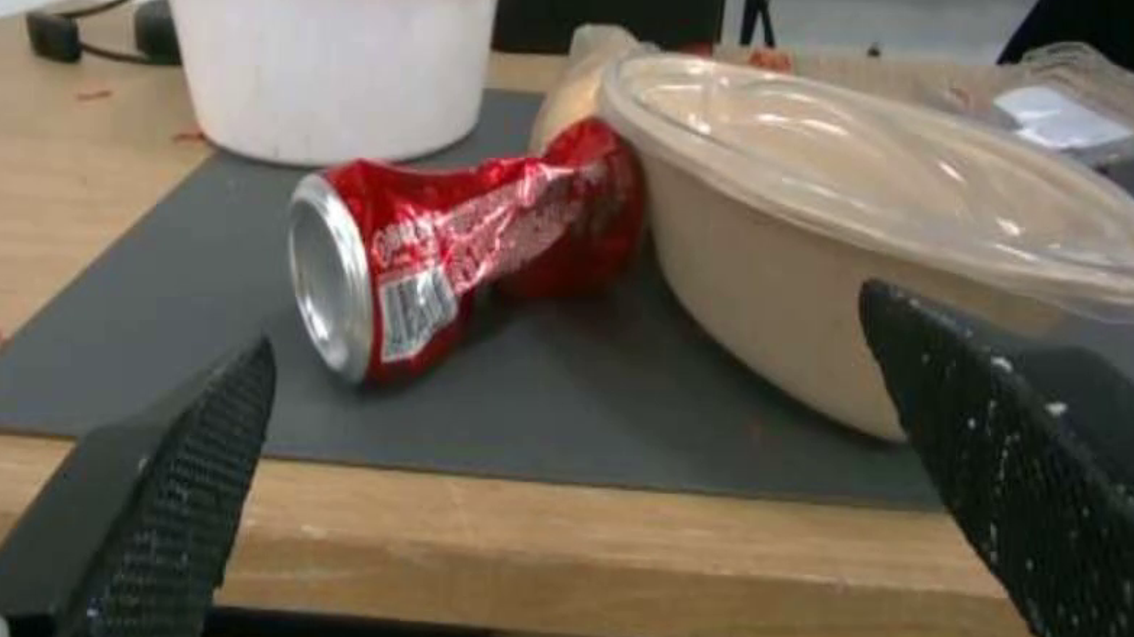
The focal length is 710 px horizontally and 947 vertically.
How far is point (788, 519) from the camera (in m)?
0.210
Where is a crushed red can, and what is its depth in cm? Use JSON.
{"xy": [396, 249], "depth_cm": 23.3}
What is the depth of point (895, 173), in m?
0.280
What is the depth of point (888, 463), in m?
0.229
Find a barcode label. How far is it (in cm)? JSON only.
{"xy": [414, 303], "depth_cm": 23.7}
